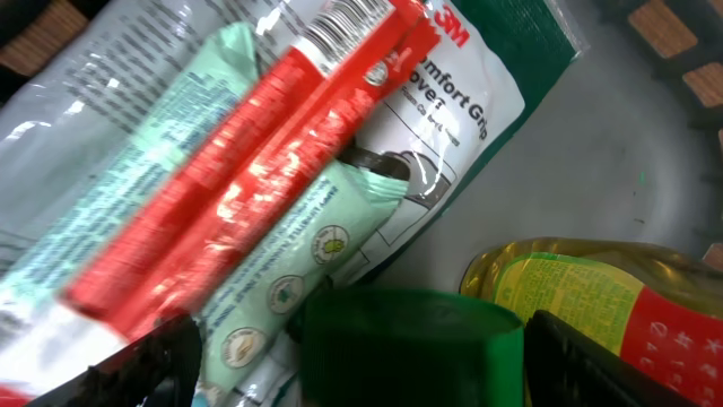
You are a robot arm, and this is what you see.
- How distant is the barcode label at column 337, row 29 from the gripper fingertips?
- roughly 8 centimetres
